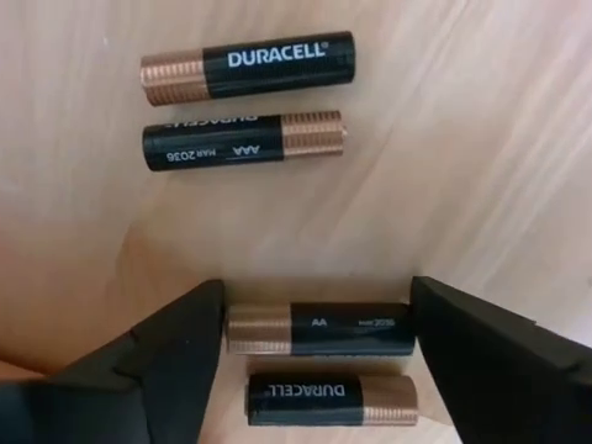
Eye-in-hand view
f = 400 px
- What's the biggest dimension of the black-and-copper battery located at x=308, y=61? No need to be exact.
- 4 cm
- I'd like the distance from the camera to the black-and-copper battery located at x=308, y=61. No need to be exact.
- 8 cm
